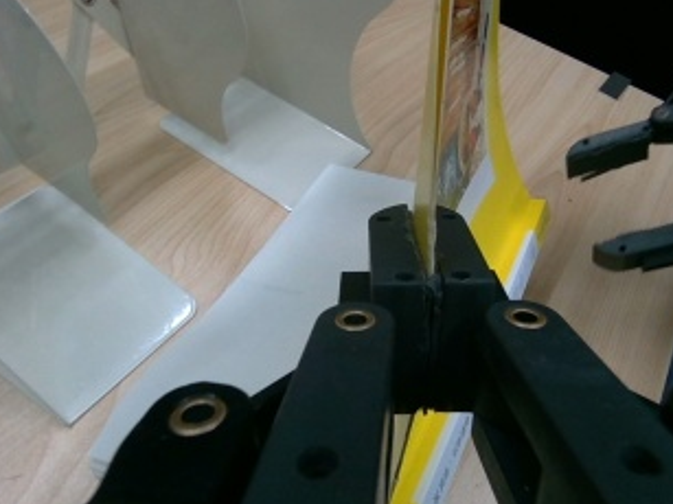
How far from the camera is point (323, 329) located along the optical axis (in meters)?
0.075

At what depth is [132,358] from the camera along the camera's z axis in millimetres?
254

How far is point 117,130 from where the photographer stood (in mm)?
350

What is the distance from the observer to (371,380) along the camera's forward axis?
0.063 metres

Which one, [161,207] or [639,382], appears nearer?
[639,382]

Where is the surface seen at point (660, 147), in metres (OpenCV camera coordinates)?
(0.290, -0.093, 0.399)

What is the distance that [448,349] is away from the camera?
0.084 metres

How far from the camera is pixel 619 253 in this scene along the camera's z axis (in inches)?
7.85

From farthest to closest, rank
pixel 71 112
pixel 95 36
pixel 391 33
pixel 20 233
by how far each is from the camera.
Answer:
pixel 391 33 > pixel 95 36 > pixel 20 233 > pixel 71 112

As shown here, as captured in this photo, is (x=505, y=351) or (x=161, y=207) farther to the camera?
(x=161, y=207)

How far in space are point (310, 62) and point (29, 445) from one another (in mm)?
279

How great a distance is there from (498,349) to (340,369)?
2.4cm

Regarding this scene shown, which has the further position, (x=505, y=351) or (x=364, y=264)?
(x=364, y=264)

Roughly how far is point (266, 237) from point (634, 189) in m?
0.294

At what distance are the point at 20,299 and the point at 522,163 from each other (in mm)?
347

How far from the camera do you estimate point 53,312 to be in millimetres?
265

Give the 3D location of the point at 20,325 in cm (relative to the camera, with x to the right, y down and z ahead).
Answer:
(-16.2, 3.8, 26.0)

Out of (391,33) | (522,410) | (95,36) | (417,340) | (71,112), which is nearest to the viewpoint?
(522,410)

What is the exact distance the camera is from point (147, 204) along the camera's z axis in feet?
1.030

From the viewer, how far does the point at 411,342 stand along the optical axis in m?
0.084

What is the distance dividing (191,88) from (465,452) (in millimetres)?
266

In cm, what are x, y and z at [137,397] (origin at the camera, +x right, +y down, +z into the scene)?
(-9.8, 7.2, 24.3)

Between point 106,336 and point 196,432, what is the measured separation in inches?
8.98
